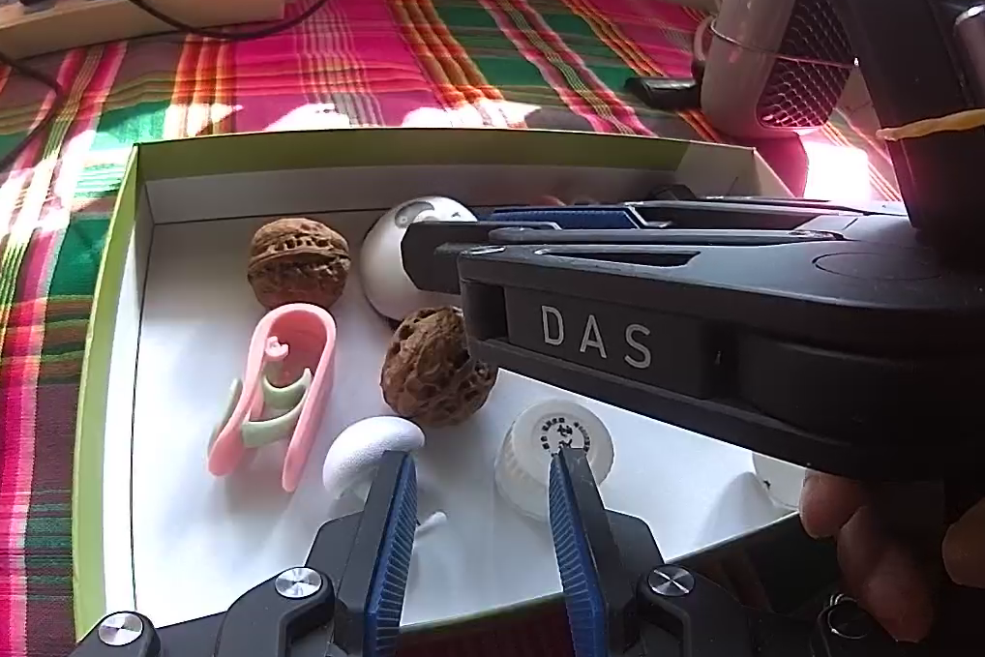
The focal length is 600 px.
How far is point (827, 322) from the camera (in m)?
0.054
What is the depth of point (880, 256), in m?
0.064
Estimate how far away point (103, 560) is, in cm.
9.6
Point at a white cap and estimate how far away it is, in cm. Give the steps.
Position in the image: (557, 425)
Endpoints: (498, 491), (601, 421)
Size in pixels = √((601 - 498)² + (491 - 421)²) = 125 px
Actual size ≈ 3.1 cm
Distance from the camera = focal length · actual size / size in pixels = 600 · 3.1 / 125 = 14.9 cm
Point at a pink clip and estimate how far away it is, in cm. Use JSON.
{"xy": [294, 337], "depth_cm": 15.1}
